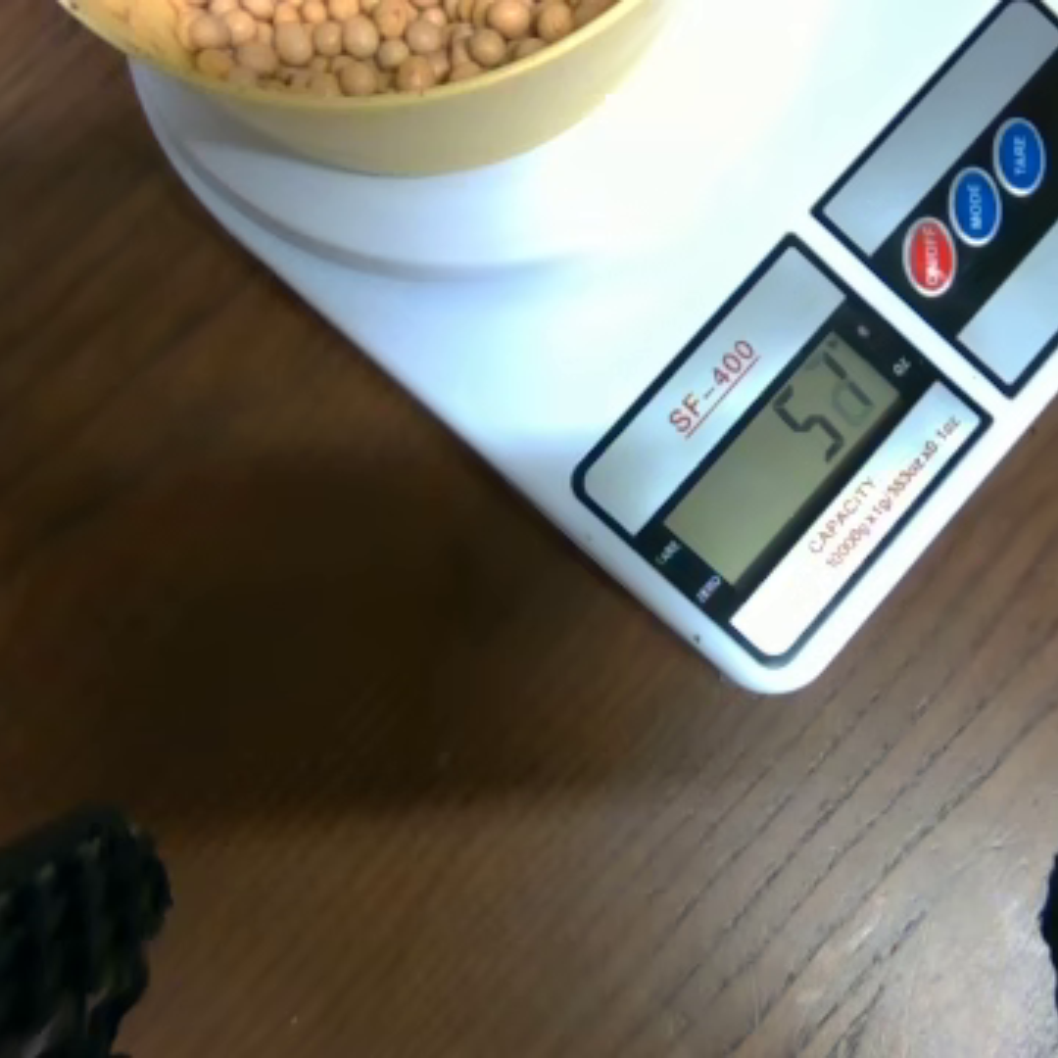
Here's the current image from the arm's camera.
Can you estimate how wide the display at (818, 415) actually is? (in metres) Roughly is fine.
0.02 m

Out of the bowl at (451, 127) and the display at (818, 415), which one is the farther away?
the display

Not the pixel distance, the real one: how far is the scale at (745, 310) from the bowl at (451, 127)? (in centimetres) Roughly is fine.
7 cm

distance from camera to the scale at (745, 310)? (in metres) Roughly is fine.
0.19 m

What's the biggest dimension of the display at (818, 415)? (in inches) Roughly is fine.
2 in

